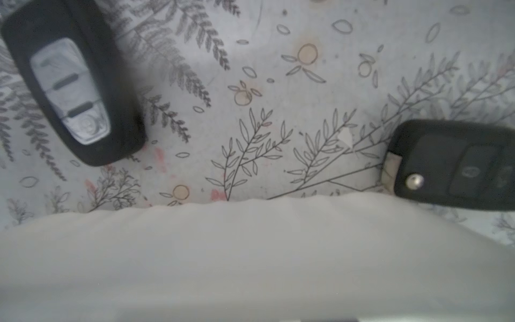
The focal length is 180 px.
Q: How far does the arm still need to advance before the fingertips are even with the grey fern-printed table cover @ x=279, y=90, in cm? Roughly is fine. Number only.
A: 3
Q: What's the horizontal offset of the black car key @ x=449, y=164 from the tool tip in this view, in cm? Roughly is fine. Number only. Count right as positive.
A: 8
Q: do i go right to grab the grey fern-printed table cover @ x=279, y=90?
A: yes
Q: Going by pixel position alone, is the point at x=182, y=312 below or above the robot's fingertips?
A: below
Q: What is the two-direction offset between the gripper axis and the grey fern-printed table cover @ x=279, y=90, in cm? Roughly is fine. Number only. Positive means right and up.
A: 1, 8
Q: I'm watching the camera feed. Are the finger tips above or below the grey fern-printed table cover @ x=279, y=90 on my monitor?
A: below
